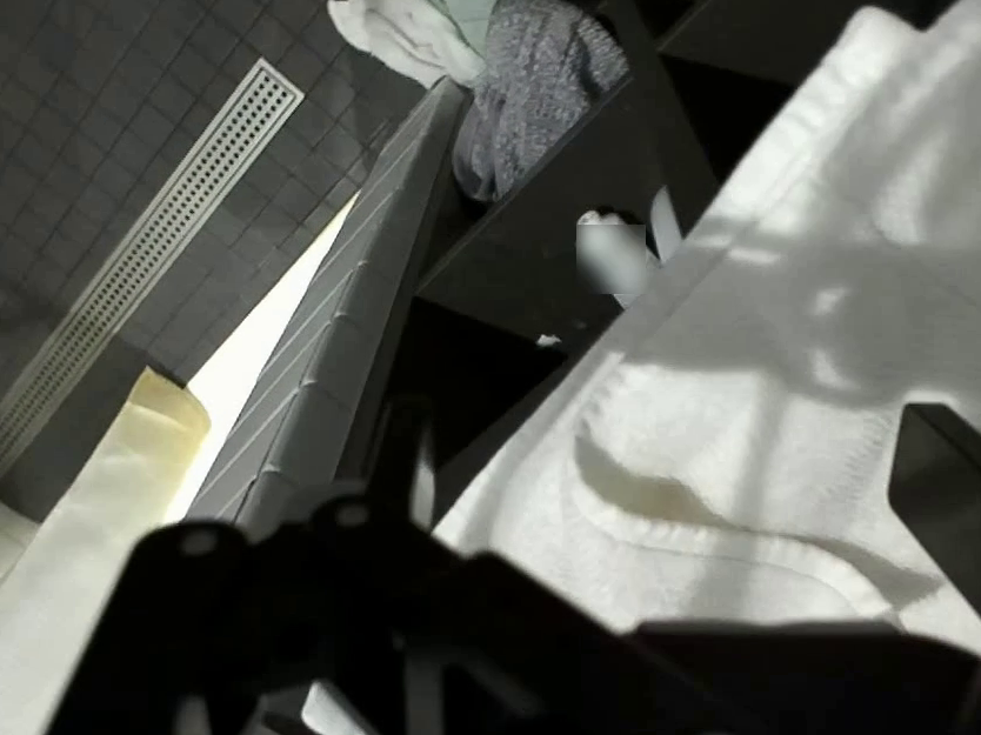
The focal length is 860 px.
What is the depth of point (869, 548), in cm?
21.8
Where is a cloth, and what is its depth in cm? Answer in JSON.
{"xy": [555, 62], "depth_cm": 65.9}
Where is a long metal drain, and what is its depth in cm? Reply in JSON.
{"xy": [262, 104], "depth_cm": 117.5}
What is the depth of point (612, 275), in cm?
50.8
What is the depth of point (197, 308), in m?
1.340
